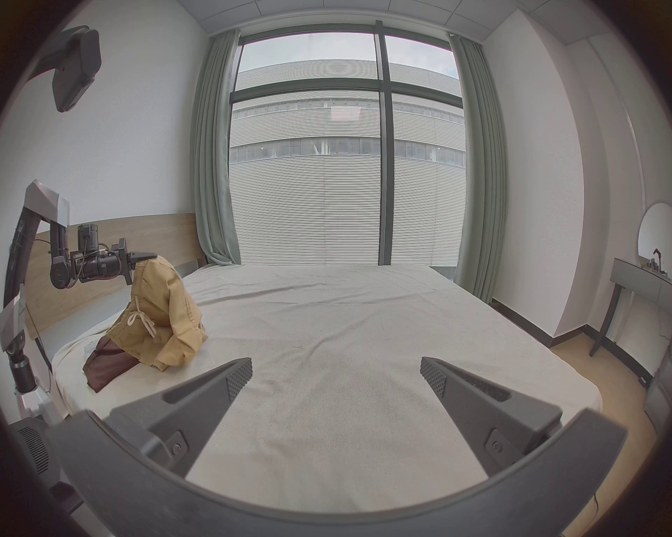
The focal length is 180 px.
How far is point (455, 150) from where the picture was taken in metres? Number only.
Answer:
1.2
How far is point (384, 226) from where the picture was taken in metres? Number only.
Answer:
1.4
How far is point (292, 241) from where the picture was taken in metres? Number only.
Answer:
1.5
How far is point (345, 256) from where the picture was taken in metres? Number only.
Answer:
1.6
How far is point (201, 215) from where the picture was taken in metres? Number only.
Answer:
1.3
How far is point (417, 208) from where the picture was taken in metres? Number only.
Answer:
1.4
